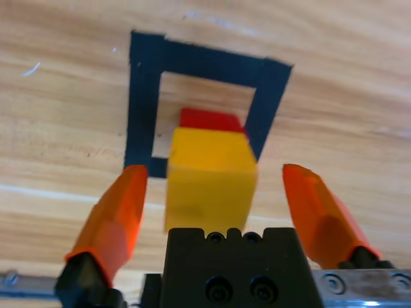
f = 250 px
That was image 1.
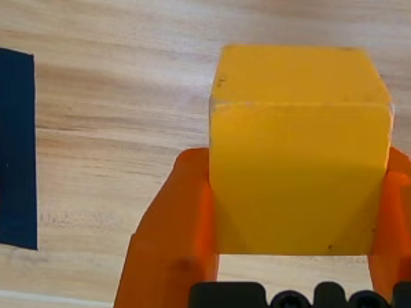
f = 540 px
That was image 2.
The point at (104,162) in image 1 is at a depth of 19.1 centimeters.
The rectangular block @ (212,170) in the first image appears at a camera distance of 10.5 centimeters.
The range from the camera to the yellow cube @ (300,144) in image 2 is 11.8 centimeters.
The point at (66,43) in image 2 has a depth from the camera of 24.6 centimeters.
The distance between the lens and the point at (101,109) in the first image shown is 17.0 centimeters.
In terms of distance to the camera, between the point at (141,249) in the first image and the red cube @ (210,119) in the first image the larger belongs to the point at (141,249) in the first image.
